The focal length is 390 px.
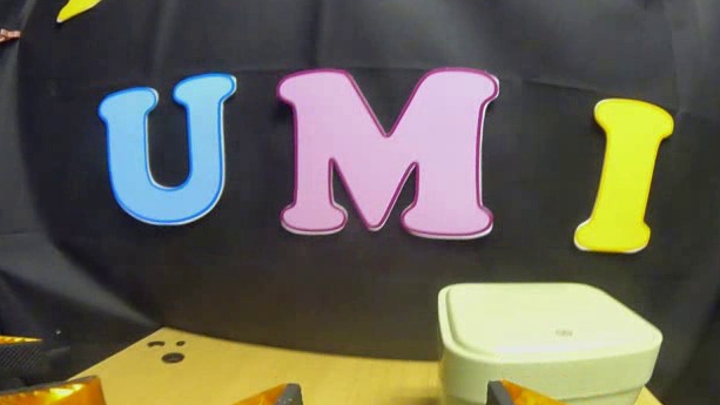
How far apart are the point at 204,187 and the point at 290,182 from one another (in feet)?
0.544

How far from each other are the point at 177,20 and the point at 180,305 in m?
0.706

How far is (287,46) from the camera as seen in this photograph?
1.886ft

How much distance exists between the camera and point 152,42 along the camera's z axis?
58.2cm

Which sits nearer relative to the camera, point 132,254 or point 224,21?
point 224,21

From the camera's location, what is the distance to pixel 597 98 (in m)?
0.501

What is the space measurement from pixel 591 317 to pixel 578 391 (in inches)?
3.79

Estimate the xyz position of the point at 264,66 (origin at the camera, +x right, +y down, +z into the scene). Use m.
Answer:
(-0.163, -0.262, 0.587)

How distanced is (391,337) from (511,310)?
427mm

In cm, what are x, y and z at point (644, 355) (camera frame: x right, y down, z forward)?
(22.3, 13.3, 21.1)

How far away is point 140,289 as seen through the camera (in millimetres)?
768

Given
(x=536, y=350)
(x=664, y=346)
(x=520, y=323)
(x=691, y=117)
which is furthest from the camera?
(x=664, y=346)

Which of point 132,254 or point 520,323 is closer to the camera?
point 520,323

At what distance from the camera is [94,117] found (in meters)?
0.628

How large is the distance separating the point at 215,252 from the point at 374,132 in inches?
15.70

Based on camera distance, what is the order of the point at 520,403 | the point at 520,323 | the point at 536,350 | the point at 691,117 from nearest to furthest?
1. the point at 520,403
2. the point at 536,350
3. the point at 520,323
4. the point at 691,117

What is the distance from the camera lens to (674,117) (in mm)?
470

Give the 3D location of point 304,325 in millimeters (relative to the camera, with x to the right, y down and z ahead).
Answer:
(-119, 289, 744)

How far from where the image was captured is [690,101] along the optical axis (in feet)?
1.495

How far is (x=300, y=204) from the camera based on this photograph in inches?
24.81

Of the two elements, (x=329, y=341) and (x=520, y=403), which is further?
(x=329, y=341)

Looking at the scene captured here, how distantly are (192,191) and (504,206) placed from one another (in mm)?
546

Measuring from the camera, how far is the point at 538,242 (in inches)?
22.68
